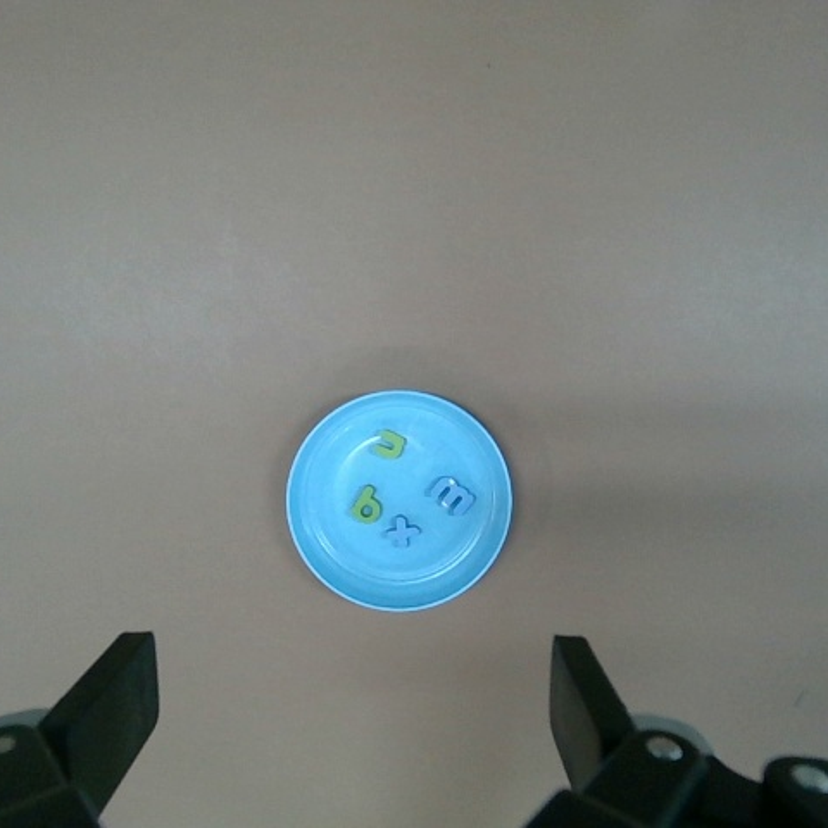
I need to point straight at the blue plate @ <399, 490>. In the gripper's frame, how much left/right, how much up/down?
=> Right by 13 mm, then down by 40 mm.
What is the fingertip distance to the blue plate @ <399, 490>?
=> Roughly 446 mm.
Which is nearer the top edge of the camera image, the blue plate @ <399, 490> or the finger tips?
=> The blue plate @ <399, 490>.
